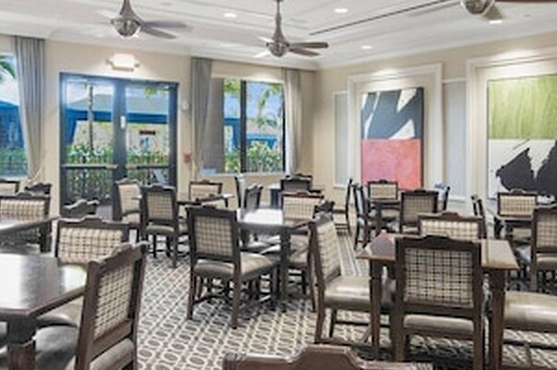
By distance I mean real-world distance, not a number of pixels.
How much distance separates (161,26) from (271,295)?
3199 mm

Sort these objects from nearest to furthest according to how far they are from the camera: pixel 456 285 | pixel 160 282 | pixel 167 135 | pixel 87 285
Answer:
1. pixel 87 285
2. pixel 456 285
3. pixel 160 282
4. pixel 167 135

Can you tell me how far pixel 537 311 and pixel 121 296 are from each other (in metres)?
2.36

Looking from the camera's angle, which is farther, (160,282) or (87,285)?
(160,282)

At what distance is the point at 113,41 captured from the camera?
29.7ft

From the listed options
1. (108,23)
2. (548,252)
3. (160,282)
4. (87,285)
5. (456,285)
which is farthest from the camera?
(108,23)

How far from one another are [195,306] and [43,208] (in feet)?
5.28

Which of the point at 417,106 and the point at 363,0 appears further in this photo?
the point at 417,106

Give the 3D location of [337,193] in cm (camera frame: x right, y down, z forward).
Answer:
(116, 13, 1090)

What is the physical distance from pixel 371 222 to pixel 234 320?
3.45 m

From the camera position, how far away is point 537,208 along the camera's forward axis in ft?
16.6

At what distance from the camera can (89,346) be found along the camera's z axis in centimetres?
254

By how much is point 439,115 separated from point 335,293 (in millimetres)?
5527

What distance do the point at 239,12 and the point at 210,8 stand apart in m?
0.43

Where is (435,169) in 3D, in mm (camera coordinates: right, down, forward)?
(2493, -266, 8798)

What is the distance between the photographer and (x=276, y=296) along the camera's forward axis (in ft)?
17.4

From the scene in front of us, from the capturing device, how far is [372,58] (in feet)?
32.6

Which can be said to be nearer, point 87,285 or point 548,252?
point 87,285

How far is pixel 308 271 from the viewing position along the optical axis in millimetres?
4959

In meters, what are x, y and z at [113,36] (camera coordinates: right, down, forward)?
(-2.51, -2.32, 8.78)

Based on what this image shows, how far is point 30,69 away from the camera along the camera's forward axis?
27.7 feet

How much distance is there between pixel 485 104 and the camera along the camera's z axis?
25.9 ft

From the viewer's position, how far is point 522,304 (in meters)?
3.45
